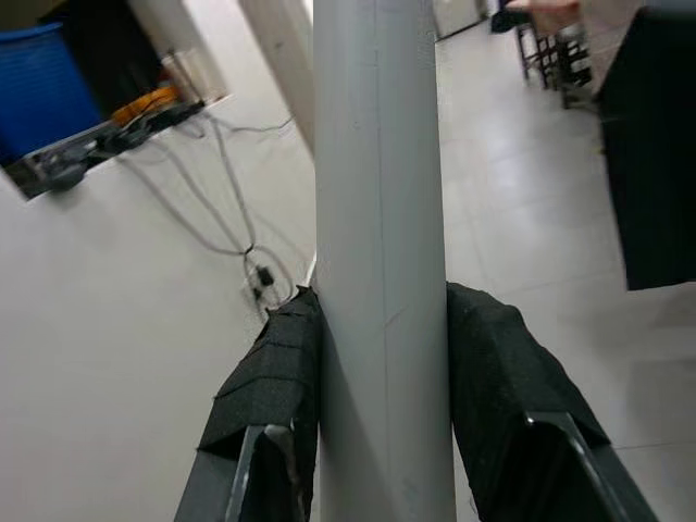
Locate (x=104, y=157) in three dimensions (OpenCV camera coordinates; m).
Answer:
(-0.553, -0.233, 0.986)

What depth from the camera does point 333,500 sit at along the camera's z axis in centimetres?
8.5

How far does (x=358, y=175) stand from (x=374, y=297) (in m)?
0.025

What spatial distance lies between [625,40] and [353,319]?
2.812 ft

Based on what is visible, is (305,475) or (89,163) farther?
(89,163)

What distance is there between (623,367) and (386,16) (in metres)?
1.072

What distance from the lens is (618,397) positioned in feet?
2.978

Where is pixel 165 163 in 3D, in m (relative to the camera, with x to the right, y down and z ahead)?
(-0.471, -0.248, 1.119)

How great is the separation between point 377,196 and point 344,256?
0.045 ft

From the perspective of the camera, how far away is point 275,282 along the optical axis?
4.776ft

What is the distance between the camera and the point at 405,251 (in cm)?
8.7

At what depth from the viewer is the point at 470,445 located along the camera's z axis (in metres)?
0.075

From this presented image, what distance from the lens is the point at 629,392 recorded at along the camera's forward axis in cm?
90.7

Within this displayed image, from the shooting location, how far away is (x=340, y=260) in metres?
0.089

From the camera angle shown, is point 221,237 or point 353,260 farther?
point 221,237

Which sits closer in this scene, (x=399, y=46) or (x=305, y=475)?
(x=305, y=475)

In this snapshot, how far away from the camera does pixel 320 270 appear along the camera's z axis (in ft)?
0.309
